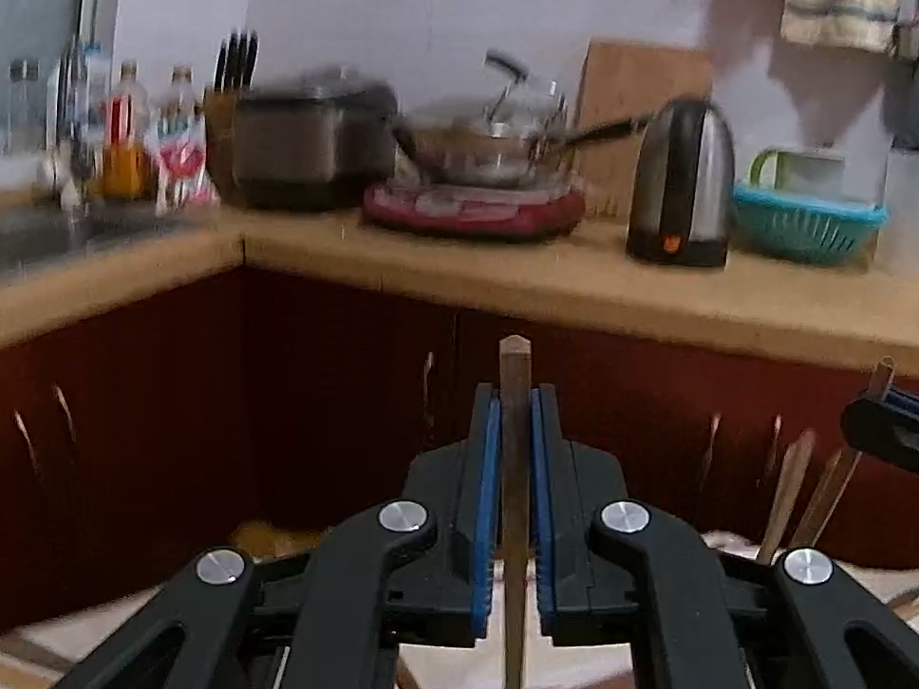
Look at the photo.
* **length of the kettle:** 0.222 metres
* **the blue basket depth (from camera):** 0.844 metres
